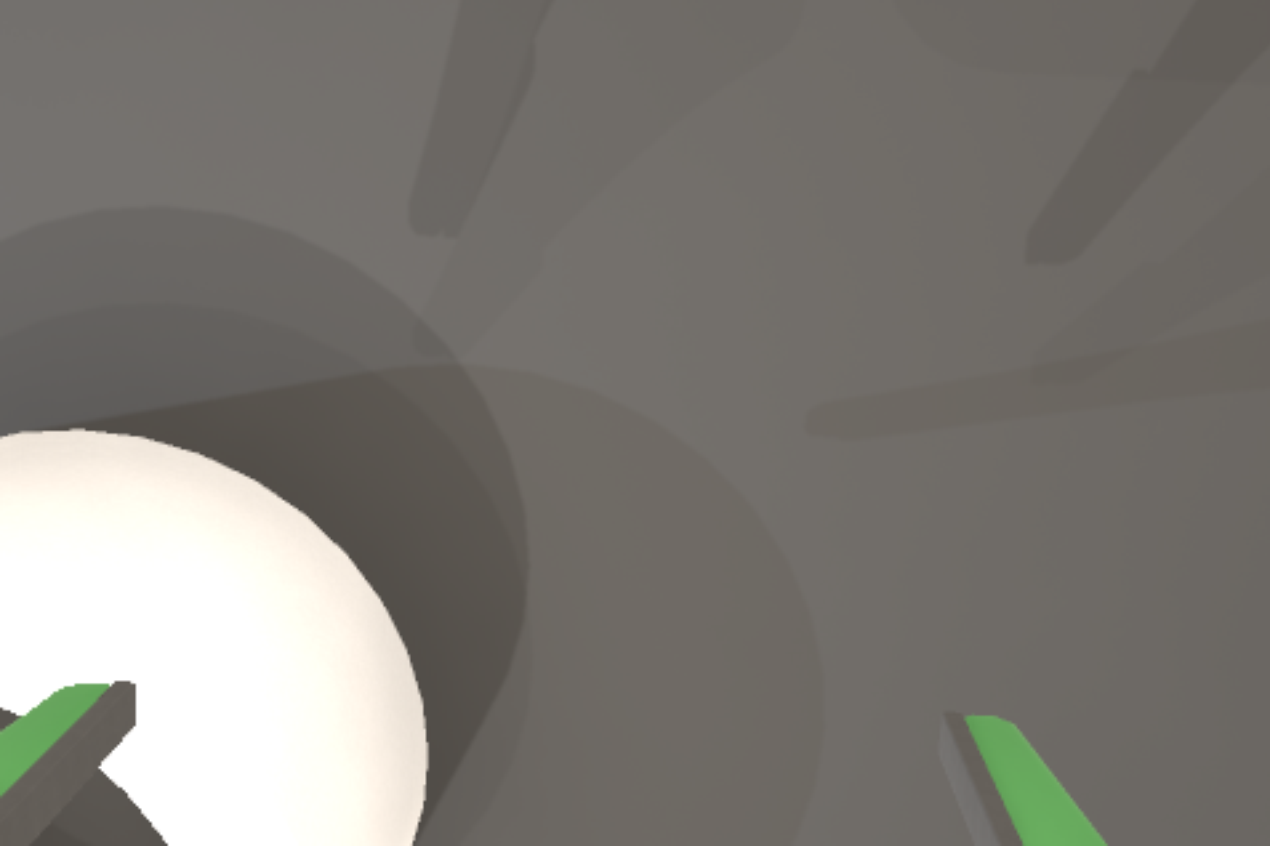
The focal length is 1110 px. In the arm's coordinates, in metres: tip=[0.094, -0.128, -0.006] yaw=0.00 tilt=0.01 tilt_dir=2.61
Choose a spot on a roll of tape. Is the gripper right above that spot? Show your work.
Roll of tape: pixel (209, 645)
Where the gripper would land: (591, 508)
Error right in the picture ≈ -0.042 m
Error up in the picture ≈ -0.005 m
Picture right, in the arm's axes = (cos(yaw), sin(yaw)) = (cos(0.00), sin(0.00)) = (1.000, 0.000)
Picture up, in the arm's axes = (-sin(yaw), cos(yaw)) = (0.000, 1.000)
Move = error right × picture right + error up × picture up = -0.042 × (1.000, 0.000) + (-0.005) × (0.000, 1.000) = (-0.042, -0.005) m
Target = tip + move = (0.094, -0.128) + (-0.042, -0.005) = (0.052, -0.133) m
Distance to move = √((-0.042)² + (-0.005)²) = 0.042 m
Lined up (within 0.02 m)? 0.042 ≥ 0.02, so no
